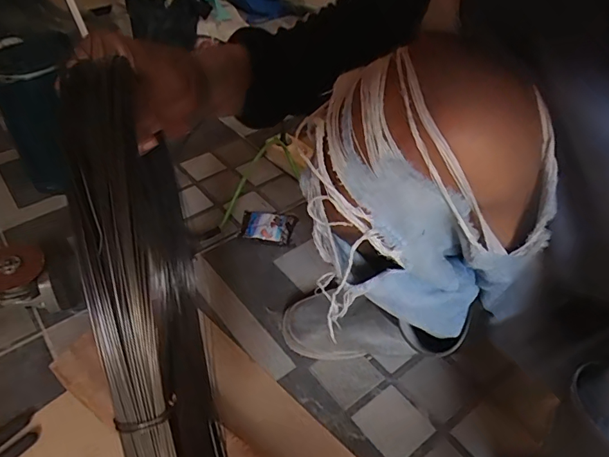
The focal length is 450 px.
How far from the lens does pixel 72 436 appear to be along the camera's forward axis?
513mm

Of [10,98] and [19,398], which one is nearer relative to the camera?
[19,398]

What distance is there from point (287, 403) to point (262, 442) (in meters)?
0.067

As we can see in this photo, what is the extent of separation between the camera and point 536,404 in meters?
0.551

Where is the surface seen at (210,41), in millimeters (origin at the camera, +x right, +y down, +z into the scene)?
(-283, -560, 1335)

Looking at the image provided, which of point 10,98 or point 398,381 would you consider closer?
point 398,381

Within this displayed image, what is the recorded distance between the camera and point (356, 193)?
0.790 ft

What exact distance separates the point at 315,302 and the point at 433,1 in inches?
17.28

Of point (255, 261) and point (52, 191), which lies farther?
point (52, 191)

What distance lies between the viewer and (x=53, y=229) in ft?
2.410

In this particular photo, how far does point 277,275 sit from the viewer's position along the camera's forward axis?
0.699 m

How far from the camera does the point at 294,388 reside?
0.573 meters

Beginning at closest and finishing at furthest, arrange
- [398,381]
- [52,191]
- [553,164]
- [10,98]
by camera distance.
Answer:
[553,164] → [398,381] → [10,98] → [52,191]

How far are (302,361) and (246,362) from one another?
7.4 cm

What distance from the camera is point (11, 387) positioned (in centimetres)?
55.0

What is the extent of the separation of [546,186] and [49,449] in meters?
0.562

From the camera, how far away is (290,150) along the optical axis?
87.9 cm

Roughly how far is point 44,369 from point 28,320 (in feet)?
0.304

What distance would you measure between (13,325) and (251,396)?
36.2 cm

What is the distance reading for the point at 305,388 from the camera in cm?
57.4

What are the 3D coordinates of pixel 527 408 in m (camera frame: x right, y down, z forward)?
(0.259, 0.211, 0.552)

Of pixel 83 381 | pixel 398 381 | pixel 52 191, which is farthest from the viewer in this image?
pixel 52 191

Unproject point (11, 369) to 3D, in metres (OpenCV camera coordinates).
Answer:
(-0.389, 0.187, 0.569)
